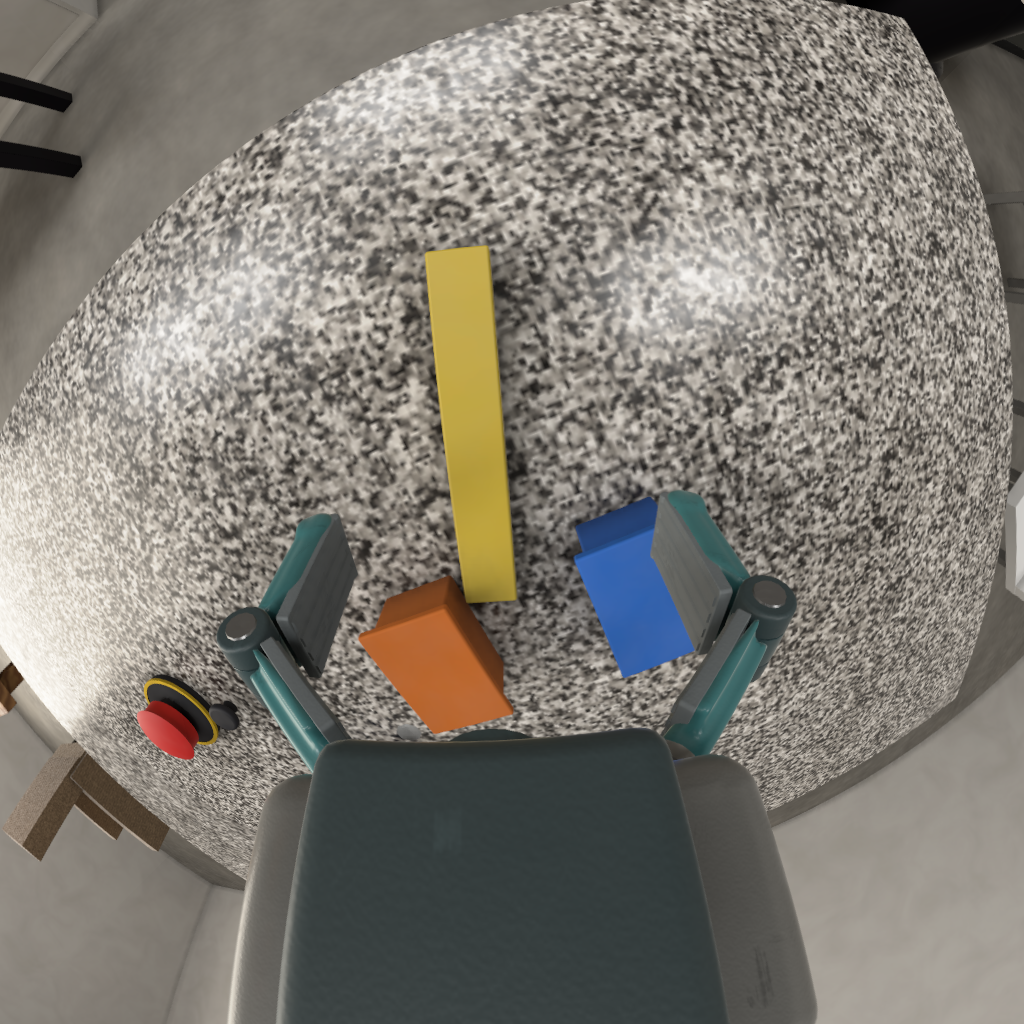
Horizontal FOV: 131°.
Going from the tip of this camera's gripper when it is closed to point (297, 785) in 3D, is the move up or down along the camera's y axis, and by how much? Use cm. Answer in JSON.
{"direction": "down", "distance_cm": 3.1}

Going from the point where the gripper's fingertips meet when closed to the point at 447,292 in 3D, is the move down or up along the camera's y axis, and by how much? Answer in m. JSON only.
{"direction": "up", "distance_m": 0.135}

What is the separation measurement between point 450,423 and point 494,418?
0.090ft

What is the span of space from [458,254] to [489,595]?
229 millimetres

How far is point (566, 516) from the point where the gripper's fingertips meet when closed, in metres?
0.19

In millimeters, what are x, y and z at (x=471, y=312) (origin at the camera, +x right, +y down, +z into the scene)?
(-24, -117, 243)

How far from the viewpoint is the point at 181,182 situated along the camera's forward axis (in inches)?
30.01

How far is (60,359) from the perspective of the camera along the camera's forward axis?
25.1 centimetres

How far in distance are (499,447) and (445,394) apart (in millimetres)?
47

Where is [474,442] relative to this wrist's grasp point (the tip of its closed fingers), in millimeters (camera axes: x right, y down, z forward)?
(-20, -50, 139)

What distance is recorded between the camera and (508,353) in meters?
0.27

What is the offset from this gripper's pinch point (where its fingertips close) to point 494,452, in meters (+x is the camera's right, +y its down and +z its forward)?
(-0.007, -0.044, 0.141)

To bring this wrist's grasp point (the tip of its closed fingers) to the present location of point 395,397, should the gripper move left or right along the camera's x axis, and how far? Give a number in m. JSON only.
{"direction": "left", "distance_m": 0.074}

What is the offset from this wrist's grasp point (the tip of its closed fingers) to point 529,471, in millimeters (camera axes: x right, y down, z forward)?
(15, -34, 170)

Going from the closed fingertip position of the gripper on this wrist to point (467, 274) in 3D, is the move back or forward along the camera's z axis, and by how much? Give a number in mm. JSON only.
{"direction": "forward", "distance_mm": 98}

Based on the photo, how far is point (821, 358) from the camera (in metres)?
0.27

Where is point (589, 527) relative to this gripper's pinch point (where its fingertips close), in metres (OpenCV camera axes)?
(0.058, 0.004, 0.174)

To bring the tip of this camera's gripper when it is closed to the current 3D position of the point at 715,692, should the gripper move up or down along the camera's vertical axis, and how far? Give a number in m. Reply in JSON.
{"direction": "down", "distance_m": 0.027}

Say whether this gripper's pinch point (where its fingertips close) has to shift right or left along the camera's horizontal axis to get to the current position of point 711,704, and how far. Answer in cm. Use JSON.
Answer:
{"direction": "right", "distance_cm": 3.9}

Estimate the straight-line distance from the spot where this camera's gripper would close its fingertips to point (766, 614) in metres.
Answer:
0.08
